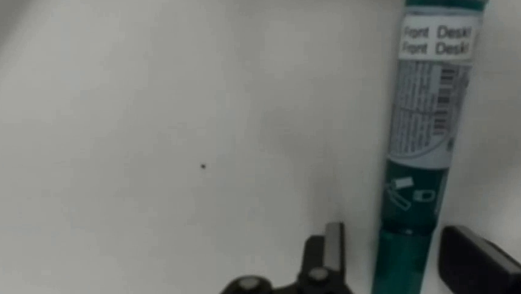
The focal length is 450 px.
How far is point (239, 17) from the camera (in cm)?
15.0
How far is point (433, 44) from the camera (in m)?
0.130
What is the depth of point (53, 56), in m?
0.155
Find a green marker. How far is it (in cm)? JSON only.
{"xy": [444, 5], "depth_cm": 12.7}
